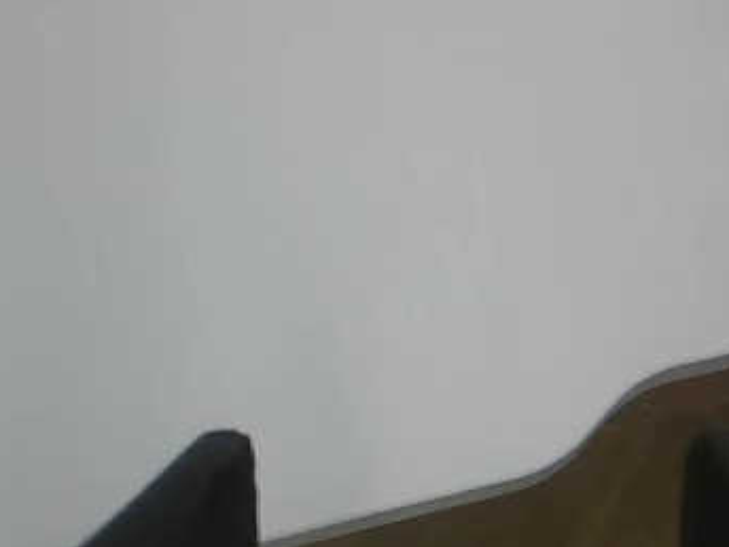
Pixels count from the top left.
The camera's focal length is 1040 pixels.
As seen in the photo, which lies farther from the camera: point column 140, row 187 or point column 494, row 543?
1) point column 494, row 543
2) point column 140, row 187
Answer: 1
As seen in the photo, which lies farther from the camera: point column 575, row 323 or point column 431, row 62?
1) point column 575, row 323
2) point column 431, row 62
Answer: 2
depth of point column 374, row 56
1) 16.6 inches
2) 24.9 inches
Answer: 1
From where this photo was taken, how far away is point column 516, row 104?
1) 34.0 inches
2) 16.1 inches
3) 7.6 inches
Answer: 2
